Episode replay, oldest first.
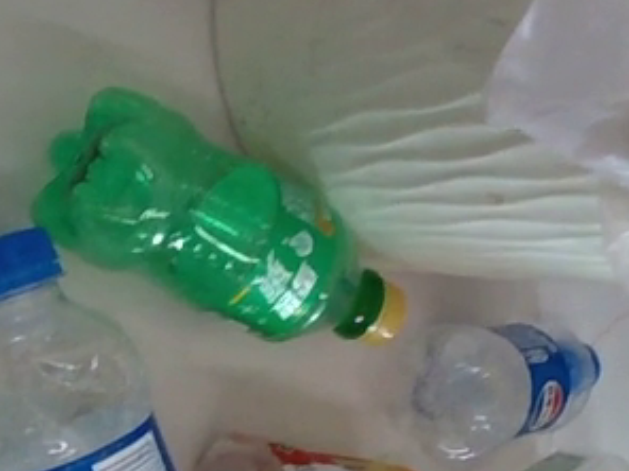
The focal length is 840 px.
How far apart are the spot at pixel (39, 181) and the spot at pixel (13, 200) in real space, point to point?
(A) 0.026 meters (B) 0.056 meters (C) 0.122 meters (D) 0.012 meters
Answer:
D
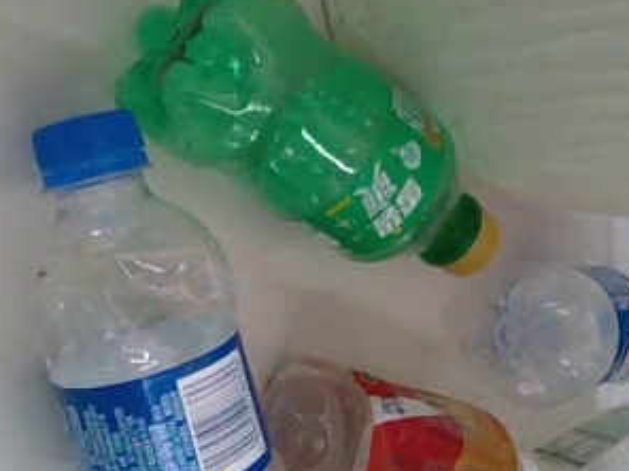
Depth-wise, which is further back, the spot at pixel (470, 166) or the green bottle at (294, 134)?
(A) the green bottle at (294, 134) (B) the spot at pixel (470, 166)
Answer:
B
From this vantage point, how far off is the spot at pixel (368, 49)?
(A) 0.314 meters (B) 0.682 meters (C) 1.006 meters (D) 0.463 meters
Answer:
A
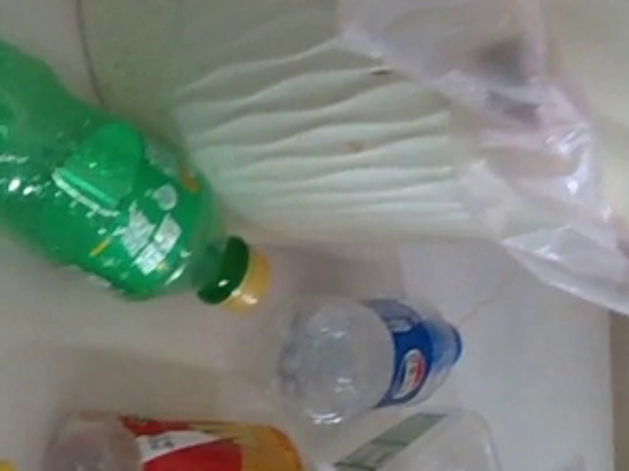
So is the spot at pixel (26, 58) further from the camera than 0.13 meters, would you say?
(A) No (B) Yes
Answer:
B
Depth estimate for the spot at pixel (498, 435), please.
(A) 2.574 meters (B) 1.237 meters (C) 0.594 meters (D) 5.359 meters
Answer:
C
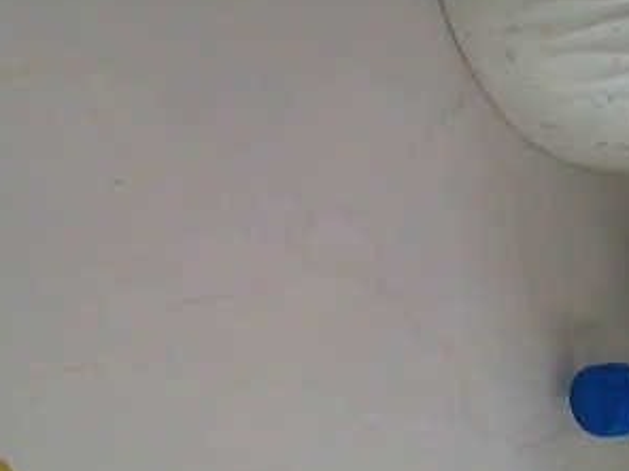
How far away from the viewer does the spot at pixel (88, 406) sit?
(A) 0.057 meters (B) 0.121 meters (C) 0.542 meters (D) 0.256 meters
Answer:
D
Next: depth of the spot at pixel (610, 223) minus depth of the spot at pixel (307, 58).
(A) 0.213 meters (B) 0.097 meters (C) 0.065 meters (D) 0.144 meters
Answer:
B
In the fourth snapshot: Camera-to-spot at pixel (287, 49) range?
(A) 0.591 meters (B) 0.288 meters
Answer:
B
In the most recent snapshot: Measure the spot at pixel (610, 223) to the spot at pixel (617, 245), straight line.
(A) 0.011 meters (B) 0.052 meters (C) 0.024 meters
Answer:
A
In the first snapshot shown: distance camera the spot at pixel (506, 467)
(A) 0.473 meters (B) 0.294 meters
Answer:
A
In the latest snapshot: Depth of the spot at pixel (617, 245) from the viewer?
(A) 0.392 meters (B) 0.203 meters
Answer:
A
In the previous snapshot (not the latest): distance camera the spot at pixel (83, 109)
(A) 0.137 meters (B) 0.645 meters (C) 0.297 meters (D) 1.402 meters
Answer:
C
